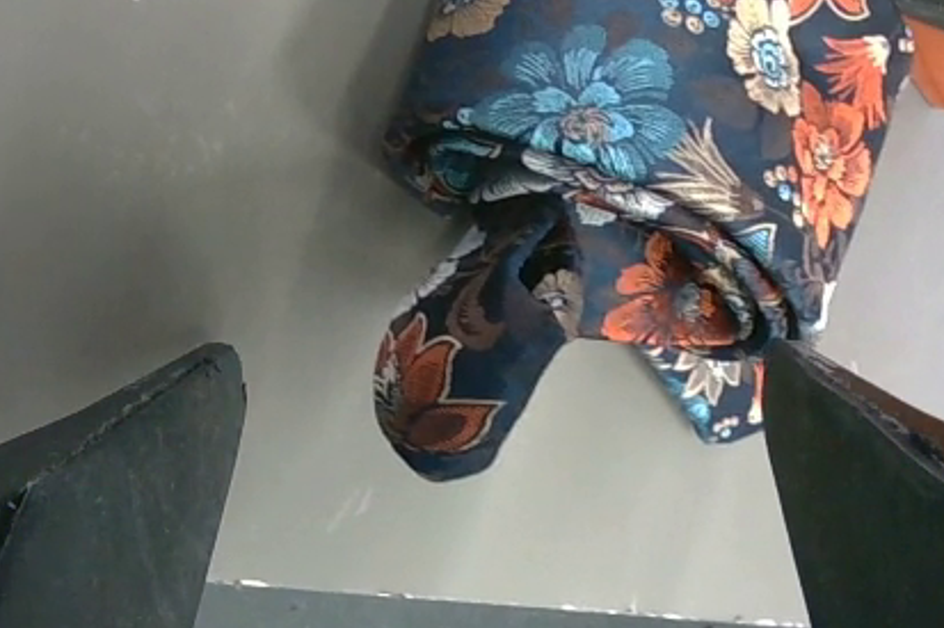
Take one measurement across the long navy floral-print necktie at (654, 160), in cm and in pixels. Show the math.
Actual size ≈ 8.9 cm
Endpoints: (409, 79), (854, 227)
Size in the image = √((854 - 409)² + (227 - 79)²) = 469 px
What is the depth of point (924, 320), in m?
0.345
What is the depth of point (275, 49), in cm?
15.7
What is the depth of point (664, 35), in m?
0.143
